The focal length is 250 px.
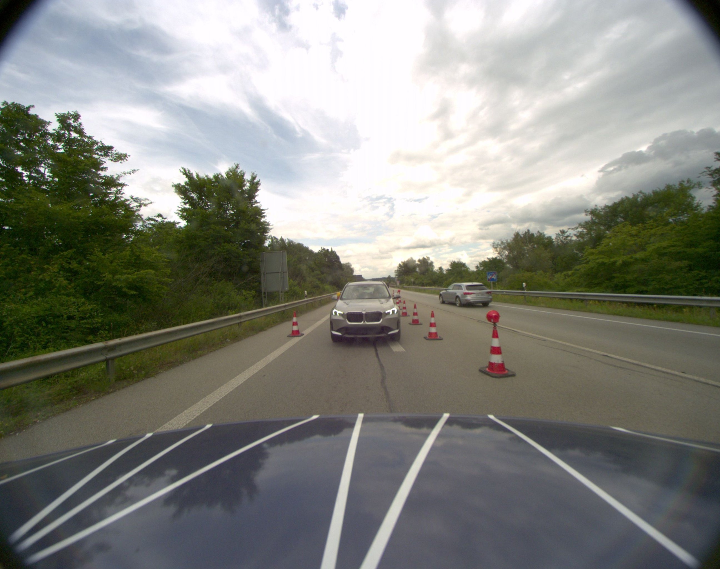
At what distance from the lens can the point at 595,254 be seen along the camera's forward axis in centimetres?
1532

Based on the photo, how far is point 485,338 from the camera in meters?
7.35

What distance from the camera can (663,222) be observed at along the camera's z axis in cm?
1414

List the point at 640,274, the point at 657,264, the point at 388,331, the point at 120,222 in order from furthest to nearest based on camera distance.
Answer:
the point at 640,274, the point at 657,264, the point at 120,222, the point at 388,331

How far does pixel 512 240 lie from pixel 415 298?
32.9 metres

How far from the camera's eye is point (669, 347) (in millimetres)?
5736

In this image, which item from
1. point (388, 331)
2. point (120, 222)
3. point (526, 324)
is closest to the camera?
point (388, 331)

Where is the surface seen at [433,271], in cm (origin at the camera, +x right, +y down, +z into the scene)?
(2053, -443, 7191)

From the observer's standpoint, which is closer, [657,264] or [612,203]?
[657,264]

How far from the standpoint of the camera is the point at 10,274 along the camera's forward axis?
17.8 feet

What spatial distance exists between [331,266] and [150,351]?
147 feet

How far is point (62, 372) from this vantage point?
140 inches

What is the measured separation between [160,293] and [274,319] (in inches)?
153

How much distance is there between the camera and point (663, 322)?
27.1 ft

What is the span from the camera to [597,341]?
6561 millimetres

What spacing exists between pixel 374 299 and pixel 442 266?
75702mm

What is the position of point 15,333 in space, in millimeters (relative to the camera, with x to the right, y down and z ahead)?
(-6187, 825, 4527)

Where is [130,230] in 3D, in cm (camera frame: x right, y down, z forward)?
(-659, -161, 722)

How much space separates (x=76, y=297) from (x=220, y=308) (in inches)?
234

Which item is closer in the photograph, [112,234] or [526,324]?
[112,234]

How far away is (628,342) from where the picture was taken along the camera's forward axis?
6.25 meters

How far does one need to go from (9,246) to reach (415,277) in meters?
73.8

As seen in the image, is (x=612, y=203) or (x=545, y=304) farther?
(x=612, y=203)
